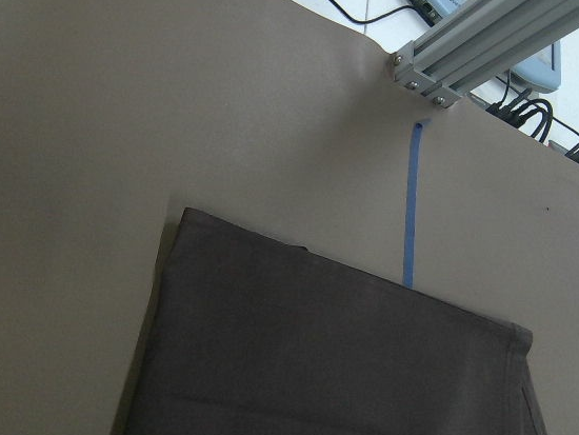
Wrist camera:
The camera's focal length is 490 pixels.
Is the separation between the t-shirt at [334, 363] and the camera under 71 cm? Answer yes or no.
Yes.
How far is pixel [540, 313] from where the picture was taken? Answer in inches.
18.0 in, roughly.
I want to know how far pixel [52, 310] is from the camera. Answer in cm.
I'd estimate 25.4 cm.
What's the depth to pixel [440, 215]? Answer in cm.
42.3 cm or so.
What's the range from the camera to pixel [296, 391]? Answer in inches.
That's 12.3 in.
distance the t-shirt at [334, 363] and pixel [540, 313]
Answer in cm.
Estimated: 23.8 cm.
